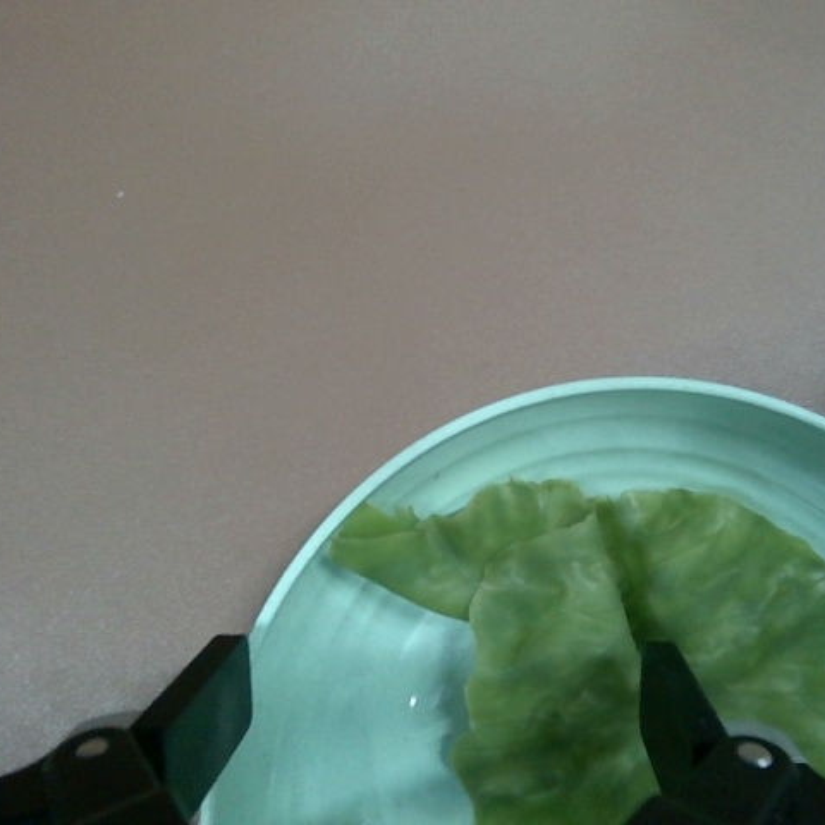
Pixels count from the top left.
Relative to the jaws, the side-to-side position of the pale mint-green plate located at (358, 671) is 2 cm left.
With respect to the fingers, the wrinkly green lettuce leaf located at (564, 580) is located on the right.
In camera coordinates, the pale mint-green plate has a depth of 16 cm.
